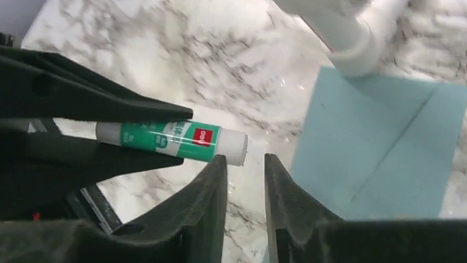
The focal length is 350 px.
[request] The green glue stick located at (183,139) left of the gripper? (yes/no)
[reply] Yes
[request] How far must you still advance to be level with the green glue stick located at (183,139), in cm? Reply in plain English.
[reply] 2 centimeters or so.
[request] What is the distance between the camera and the small white cap located at (233,142), in cm? Reply in plain English.
[reply] It's 17 centimeters away.
